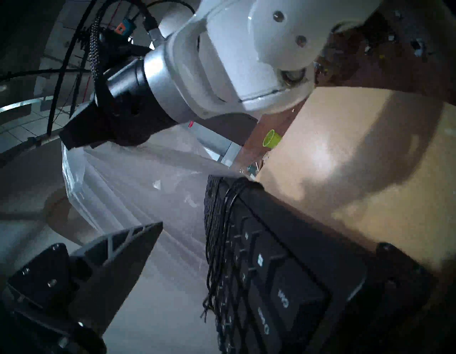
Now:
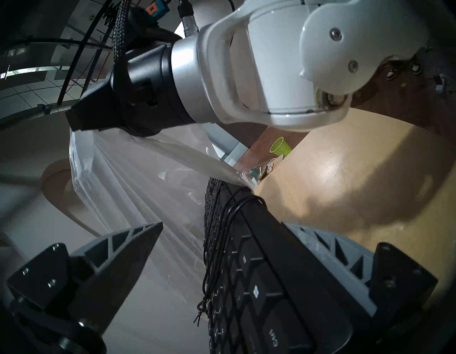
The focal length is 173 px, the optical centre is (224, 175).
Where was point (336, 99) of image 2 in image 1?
[295, 75]
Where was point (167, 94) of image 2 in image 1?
[144, 99]
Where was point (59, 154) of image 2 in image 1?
[57, 183]
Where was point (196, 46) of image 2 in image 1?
[163, 54]
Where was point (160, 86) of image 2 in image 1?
[139, 96]
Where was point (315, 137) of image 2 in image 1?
[300, 121]
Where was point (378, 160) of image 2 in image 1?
[363, 131]
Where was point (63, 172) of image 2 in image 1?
[63, 200]
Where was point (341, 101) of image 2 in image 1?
[301, 75]
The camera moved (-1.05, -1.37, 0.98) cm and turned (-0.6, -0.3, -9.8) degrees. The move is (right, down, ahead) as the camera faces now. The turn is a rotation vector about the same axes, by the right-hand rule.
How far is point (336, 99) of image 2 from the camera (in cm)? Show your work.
In image 1: (295, 75)
Lens distortion: too large to triangulate
Depth ≈ 10.0 cm
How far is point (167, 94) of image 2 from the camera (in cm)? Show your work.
In image 1: (144, 99)
Lens distortion: small
With the camera's turn undone = (144, 99) rotated by (0.6, 0.3, 9.8) degrees = (159, 85)
Shift in y = 85 − 94 = -9 px, too small to triangulate
Depth ≈ 12.9 cm
